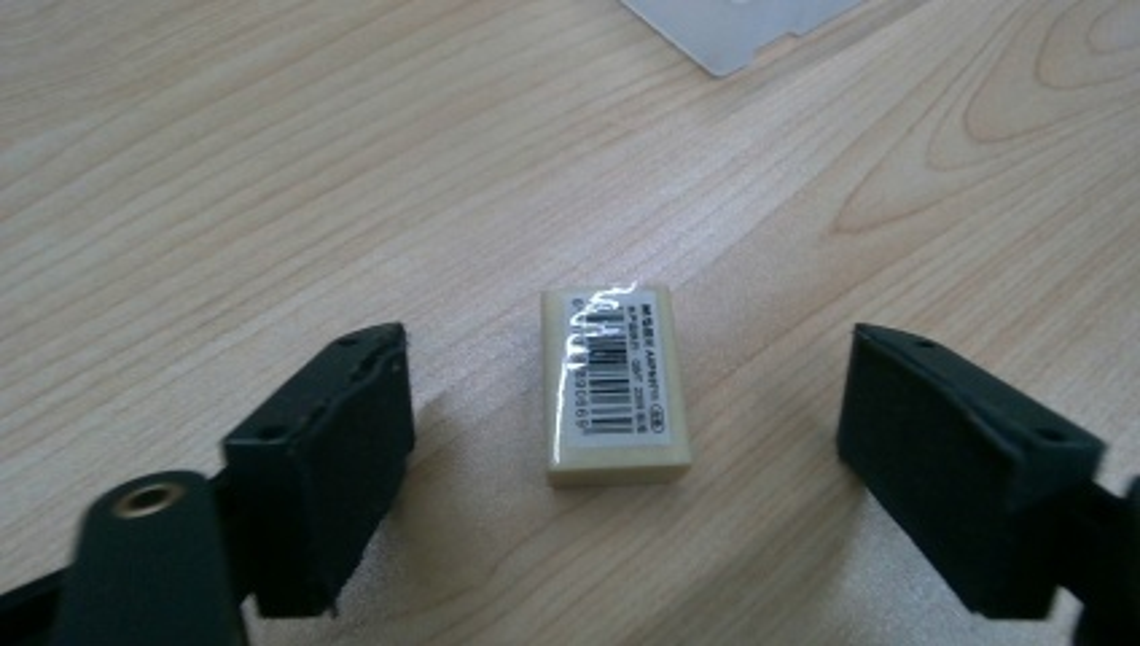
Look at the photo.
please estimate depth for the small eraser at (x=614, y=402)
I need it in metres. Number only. 0.094
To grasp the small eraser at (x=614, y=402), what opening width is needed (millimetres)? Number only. 21
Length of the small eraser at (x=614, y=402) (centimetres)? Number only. 3.2
